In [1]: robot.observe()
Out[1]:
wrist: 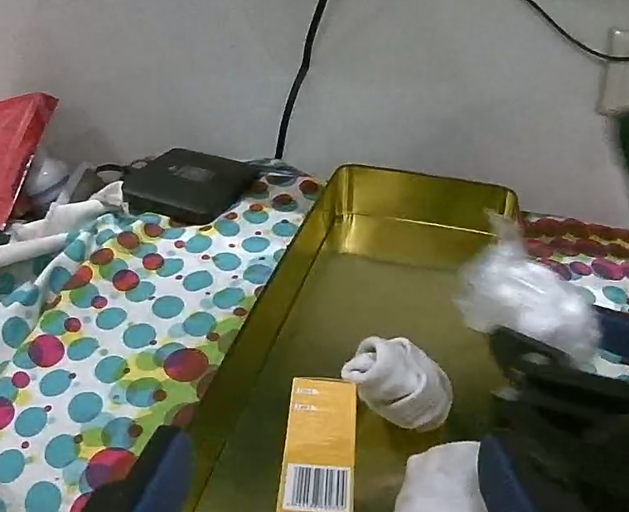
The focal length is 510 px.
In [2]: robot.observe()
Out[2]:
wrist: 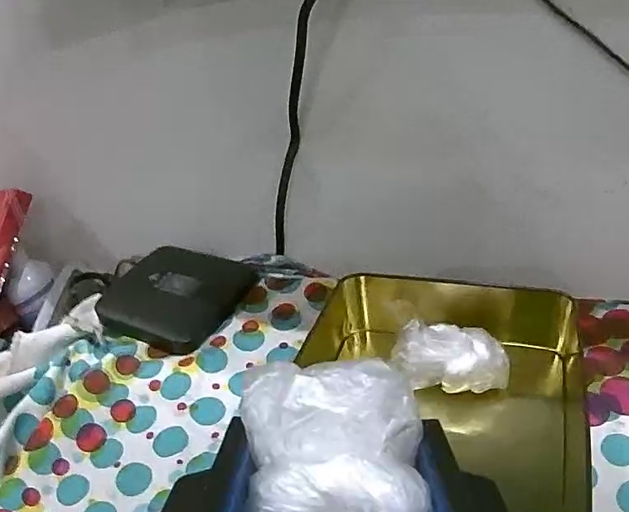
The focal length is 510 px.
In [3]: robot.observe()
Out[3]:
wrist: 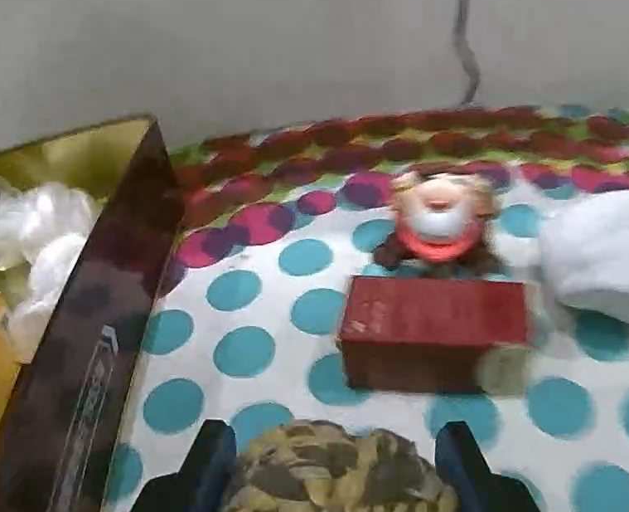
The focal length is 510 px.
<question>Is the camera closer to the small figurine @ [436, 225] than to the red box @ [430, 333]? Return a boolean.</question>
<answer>False</answer>
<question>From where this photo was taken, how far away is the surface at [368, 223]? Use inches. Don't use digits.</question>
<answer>Nine inches.</answer>
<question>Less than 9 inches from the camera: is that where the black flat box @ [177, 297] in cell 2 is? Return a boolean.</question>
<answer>False</answer>
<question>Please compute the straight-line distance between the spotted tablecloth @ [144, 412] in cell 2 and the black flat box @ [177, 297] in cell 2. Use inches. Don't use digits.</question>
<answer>Four inches.</answer>
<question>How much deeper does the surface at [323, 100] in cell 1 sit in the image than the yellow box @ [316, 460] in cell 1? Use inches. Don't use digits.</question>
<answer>Twelve inches.</answer>
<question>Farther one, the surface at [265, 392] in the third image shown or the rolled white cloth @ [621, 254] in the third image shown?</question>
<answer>The surface at [265, 392] in the third image shown.</answer>
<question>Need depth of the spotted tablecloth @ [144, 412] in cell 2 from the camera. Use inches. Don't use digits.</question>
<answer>Thirteen inches.</answer>
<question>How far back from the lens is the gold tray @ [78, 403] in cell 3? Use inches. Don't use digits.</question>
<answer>Six inches.</answer>
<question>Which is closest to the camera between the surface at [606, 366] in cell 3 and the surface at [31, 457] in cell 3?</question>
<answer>The surface at [31, 457] in cell 3.</answer>
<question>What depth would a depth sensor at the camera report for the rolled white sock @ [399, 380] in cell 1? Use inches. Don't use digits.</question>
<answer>Nine inches.</answer>
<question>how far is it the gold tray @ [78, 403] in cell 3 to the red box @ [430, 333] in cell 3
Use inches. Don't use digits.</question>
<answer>Four inches.</answer>
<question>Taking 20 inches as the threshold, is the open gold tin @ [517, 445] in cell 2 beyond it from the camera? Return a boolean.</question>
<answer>False</answer>
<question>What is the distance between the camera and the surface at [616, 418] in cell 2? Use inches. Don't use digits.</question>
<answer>Ten inches.</answer>
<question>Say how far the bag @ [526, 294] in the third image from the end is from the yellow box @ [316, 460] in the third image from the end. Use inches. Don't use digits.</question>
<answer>Five inches.</answer>
